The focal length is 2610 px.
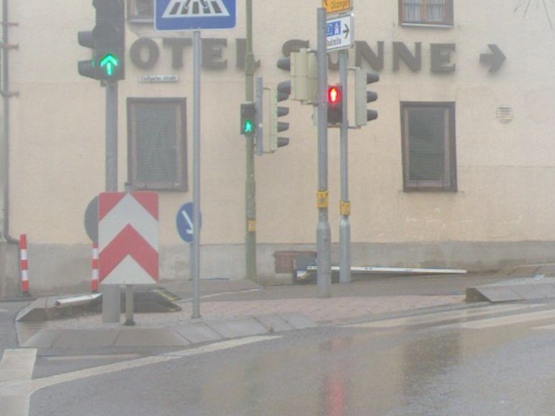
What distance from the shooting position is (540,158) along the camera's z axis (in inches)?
1904

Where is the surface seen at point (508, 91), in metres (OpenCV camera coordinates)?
(4.27, -2.15, 48.29)

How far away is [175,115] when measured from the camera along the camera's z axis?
47.0m

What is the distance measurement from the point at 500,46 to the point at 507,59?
0.88ft

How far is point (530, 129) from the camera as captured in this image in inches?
1904

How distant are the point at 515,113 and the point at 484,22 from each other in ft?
5.86

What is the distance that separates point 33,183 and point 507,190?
8732 millimetres

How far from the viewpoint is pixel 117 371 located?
18045 mm

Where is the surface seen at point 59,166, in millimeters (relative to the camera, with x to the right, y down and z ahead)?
(-3840, -736, 46400)

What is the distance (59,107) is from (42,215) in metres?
1.93

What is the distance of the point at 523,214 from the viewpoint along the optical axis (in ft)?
158

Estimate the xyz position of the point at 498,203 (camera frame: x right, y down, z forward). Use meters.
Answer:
(4.07, -0.07, 48.11)

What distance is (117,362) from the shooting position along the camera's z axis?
1900cm

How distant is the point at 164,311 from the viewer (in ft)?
86.6

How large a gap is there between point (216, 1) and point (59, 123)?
24.2 m

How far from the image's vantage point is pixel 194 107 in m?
47.0

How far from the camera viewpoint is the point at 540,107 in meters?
48.4
